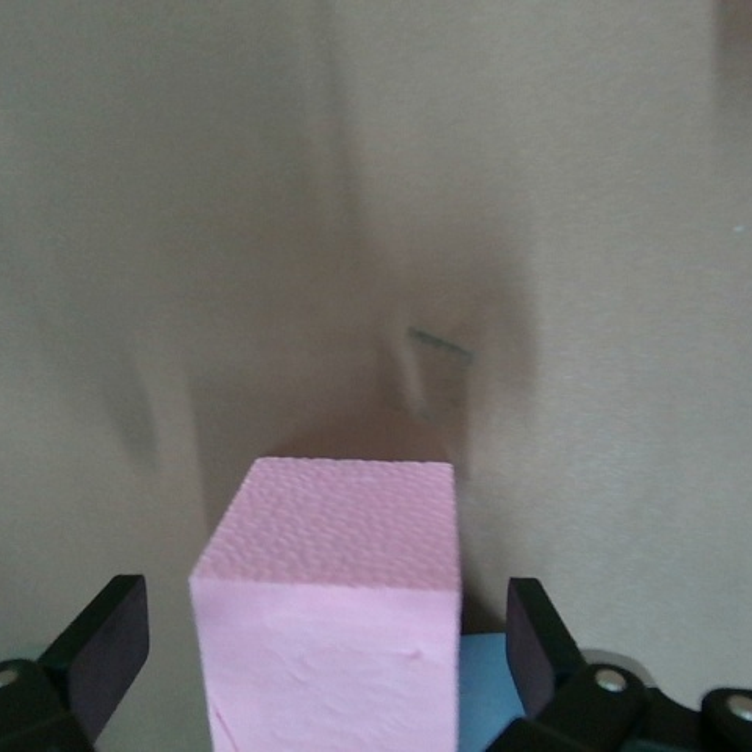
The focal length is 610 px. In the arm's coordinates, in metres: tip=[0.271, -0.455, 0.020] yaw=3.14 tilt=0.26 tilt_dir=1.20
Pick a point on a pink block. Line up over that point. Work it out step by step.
Pink block: at (328, 619)
Going straight down, the gripper lands at: (327, 612)
Error right in the picture ~ 0.006 m
Error up in the picture ~ 0.023 m
Picture right, in the arm's axes = (cos(yaw), sin(yaw)) = (cos(3.14), sin(3.14)) = (-1.000, 0.002)
Picture up, in the arm's axes = (-sin(yaw), cos(yaw)) = (-0.002, -1.000)
Move = error right * picture right + error up * picture up = 0.006 * (-1.000, 0.002) + 0.023 * (-0.002, -1.000) = (-0.006, -0.023) m
Target = tip + move = (0.271, -0.455) + (-0.006, -0.023) = (0.265, -0.478) m
Length of the move = sqrt((-0.006)**2 + (-0.023)**2) = 0.024 m
Already lined up (within 0.02 m)? 0.024 >= 0.02, so no
